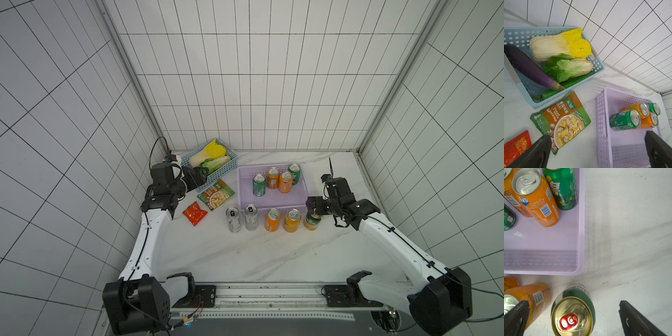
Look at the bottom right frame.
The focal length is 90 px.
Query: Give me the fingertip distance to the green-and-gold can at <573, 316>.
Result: That's about 38 mm.
